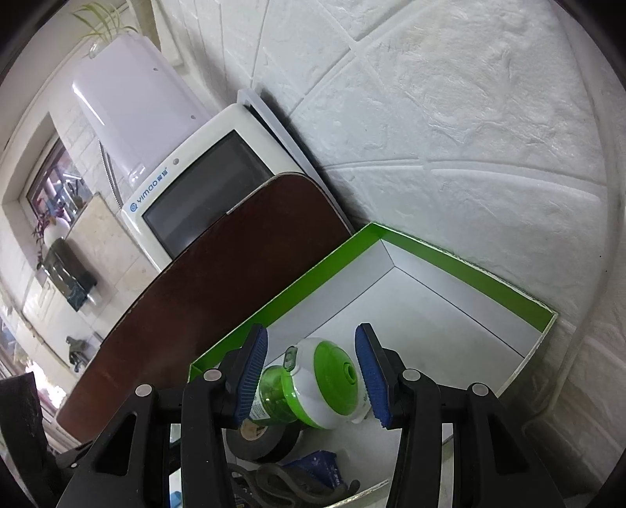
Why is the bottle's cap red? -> It isn't red; the cap is green and white.
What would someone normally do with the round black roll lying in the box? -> It looks like a roll of tape, which is used for sticking, wrapping or sealing things.
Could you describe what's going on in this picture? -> A black gripper with two blue-padded fingers is reaching toward an open box that holds a bottle, a roll of dark tape, a cable and a small packet. Behind the box are a dark brown board and a device with a screen, set against a white brick-patterned wall. A plant and a small window are visible off to the left.
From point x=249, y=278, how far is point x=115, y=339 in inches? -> 8.2 inches.
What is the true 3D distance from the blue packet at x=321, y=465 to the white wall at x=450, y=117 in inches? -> 8.7 inches.
